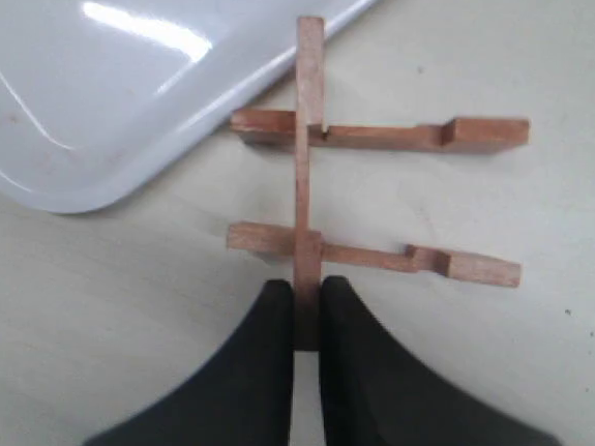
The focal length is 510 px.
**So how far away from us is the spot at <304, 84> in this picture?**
11.2 cm

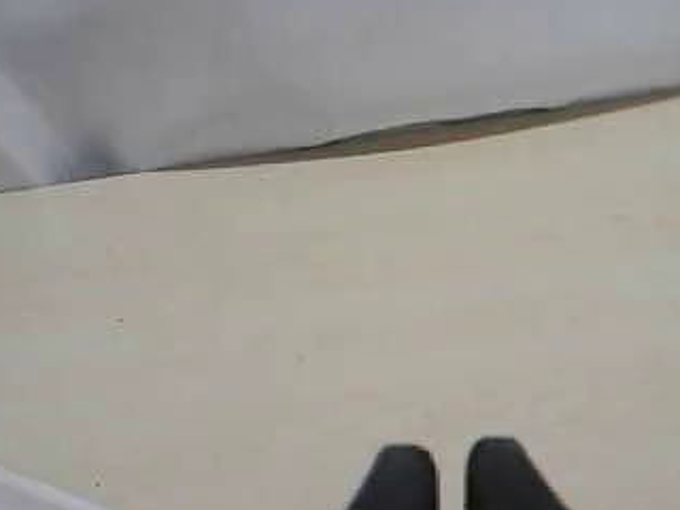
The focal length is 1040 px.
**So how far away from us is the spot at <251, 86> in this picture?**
69.7 cm

